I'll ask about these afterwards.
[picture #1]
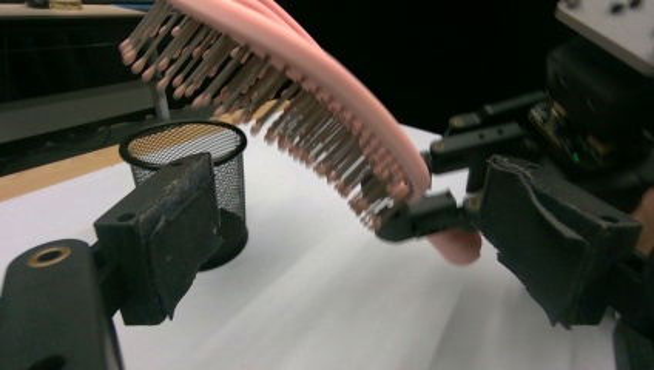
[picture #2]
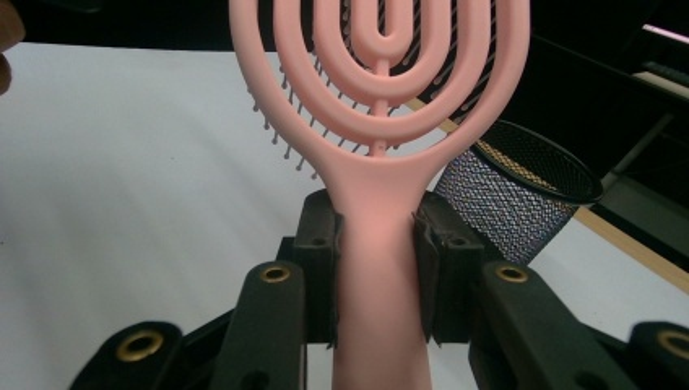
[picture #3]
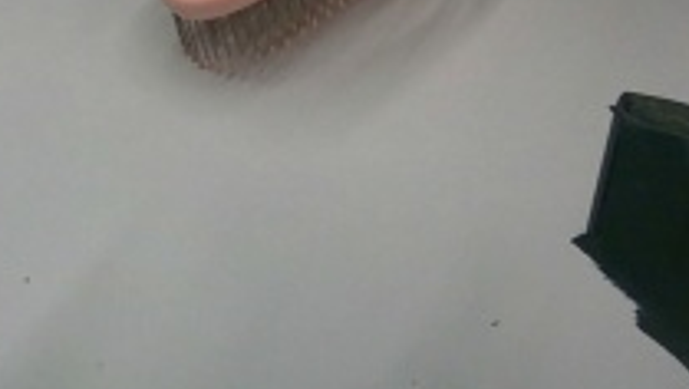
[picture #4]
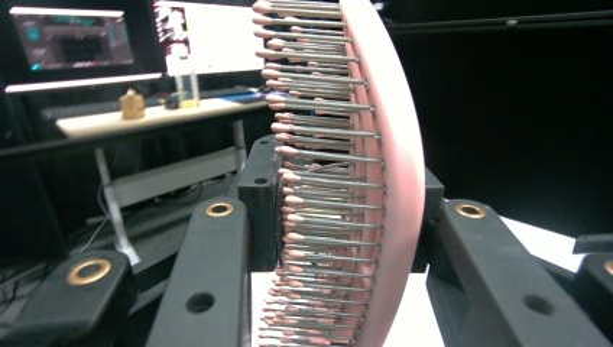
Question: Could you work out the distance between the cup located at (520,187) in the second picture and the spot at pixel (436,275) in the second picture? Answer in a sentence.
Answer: Taking depth into account, the cup located at (520,187) in the second picture and the spot at pixel (436,275) in the second picture are 13.9 centimetres apart.

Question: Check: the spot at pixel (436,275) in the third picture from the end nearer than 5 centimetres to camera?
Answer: No.

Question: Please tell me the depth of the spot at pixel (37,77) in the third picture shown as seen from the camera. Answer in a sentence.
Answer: The spot at pixel (37,77) in the third picture shown sits 23.1 centimetres from the camera.

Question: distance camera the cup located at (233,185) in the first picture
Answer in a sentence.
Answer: By my estimate, the cup located at (233,185) in the first picture is 26.3 centimetres from the camera.

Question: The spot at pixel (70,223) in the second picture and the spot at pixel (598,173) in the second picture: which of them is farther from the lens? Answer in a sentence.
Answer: For the spot at pixel (70,223) in the second picture versus the spot at pixel (598,173) in the second picture, the deeper object is the spot at pixel (598,173) in the second picture.

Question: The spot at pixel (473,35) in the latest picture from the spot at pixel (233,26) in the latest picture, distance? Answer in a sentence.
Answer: The actual distance between the spot at pixel (473,35) in the latest picture and the spot at pixel (233,26) in the latest picture is close to 120.2 centimetres.

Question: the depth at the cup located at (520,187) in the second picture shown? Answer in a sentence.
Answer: The depth at the cup located at (520,187) in the second picture shown is 18.8 centimetres.

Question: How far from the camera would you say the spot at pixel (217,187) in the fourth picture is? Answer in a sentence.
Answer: The z-distance from the camera to the spot at pixel (217,187) in the fourth picture is 232.5 centimetres.

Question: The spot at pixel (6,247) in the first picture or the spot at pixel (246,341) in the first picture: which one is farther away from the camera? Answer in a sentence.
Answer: Of the spot at pixel (6,247) in the first picture and the spot at pixel (246,341) in the first picture, the one farther from the camera is the spot at pixel (6,247) in the first picture.

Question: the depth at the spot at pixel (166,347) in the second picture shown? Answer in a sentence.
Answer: Measured from the camera, the spot at pixel (166,347) in the second picture shown is 5.4 centimetres away.

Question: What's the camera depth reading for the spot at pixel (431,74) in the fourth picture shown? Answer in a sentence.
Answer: Along the camera's viewing axis, the spot at pixel (431,74) in the fourth picture shown is 125.5 centimetres out.

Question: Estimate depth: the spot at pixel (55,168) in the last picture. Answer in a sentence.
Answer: The estimated depth of the spot at pixel (55,168) in the last picture from the camera is 159.5 centimetres.

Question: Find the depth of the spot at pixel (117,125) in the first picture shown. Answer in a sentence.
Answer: From where the picture was taken, the spot at pixel (117,125) in the first picture shown is about 202.2 centimetres away.

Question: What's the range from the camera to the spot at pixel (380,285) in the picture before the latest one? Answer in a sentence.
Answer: The spot at pixel (380,285) in the picture before the latest one is at a depth of 17.2 centimetres.

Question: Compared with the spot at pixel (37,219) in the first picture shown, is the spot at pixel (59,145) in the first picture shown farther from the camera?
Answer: Yes.

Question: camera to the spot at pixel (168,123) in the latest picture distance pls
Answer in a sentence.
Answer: The spot at pixel (168,123) in the latest picture has a depth from the camera of 109.5 centimetres.

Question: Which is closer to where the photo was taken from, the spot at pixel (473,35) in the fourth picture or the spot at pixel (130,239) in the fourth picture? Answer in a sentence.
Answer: Between the spot at pixel (473,35) in the fourth picture and the spot at pixel (130,239) in the fourth picture, the one that comes first in depth is the spot at pixel (473,35) in the fourth picture.

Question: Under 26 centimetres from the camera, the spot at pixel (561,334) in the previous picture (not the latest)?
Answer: Yes.

